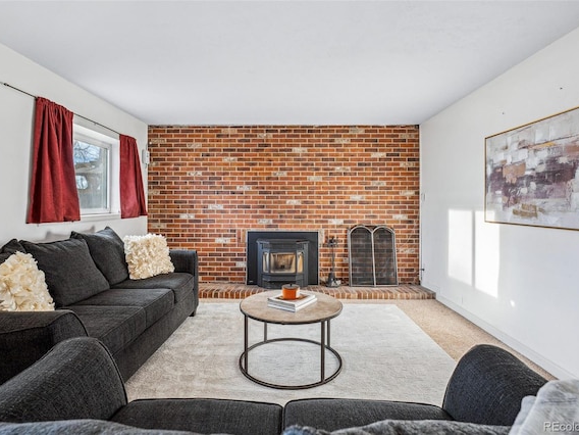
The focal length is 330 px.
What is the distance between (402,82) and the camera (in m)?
3.12

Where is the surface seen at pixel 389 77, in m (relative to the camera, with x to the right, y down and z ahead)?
(0.89, -1.25, 2.99)

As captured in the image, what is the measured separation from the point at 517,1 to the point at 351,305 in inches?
122

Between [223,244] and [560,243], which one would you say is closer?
[560,243]

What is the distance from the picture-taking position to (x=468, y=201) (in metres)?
3.54

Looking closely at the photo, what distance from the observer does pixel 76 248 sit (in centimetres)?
260

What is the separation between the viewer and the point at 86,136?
3609 mm

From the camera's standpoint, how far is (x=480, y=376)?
1024mm

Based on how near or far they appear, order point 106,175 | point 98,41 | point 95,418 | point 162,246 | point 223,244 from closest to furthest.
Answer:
point 95,418 < point 98,41 < point 162,246 < point 106,175 < point 223,244

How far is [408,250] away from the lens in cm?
481

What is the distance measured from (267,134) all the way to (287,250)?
1.69m

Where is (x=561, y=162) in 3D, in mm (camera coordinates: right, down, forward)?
(1853, -372, 2313)

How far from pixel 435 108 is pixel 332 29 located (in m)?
2.32

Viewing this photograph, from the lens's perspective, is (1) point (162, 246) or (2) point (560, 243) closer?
(2) point (560, 243)

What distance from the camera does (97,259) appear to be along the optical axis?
9.38 ft

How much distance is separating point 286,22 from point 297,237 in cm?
303

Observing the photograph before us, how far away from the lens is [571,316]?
2.24 meters

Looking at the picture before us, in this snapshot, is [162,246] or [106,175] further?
[106,175]

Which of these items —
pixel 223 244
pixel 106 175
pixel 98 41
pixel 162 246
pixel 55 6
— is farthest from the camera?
pixel 223 244

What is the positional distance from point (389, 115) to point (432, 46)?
1.87 metres

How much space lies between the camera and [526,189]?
264 centimetres

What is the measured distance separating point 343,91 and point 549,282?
2367 mm

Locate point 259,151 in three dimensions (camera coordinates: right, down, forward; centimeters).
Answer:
(-43, -94, 479)
